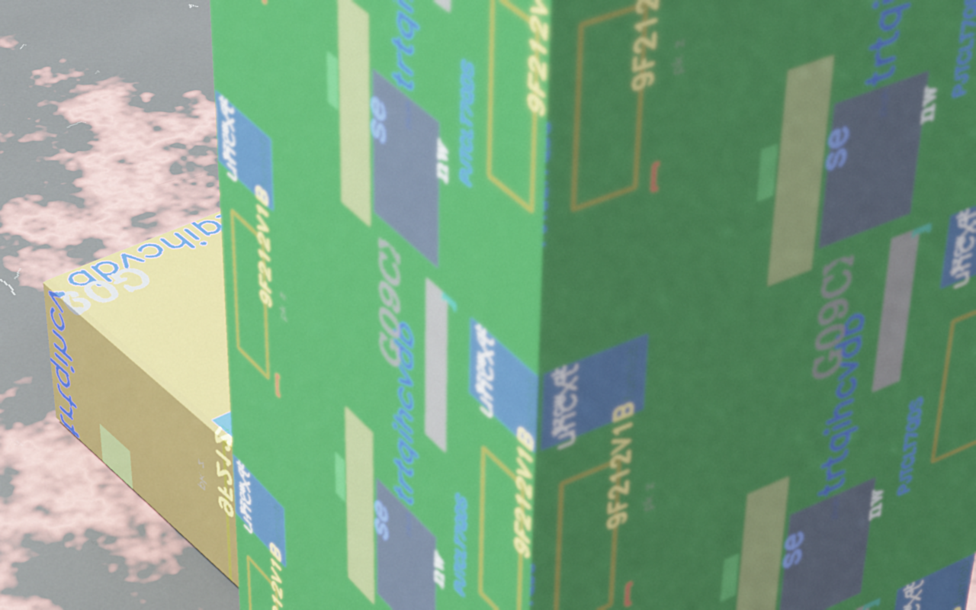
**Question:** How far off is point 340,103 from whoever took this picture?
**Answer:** 287 mm.

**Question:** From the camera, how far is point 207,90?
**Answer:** 553 mm.

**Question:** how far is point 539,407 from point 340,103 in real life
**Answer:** 42 mm.

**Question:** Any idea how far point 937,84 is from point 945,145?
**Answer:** 9 mm.

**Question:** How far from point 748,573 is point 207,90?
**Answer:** 274 mm.

